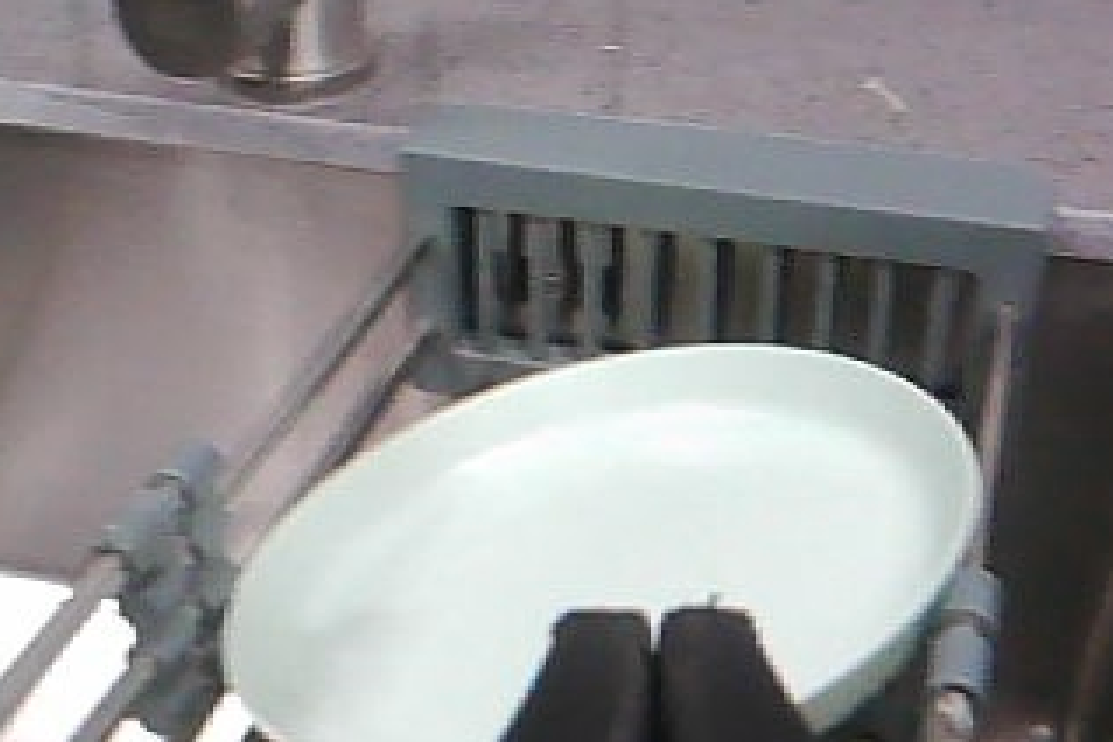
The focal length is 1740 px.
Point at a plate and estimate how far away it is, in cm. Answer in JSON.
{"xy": [796, 488], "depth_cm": 45.5}
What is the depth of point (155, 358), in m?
0.599
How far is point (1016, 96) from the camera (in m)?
0.563
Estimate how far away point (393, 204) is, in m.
0.546
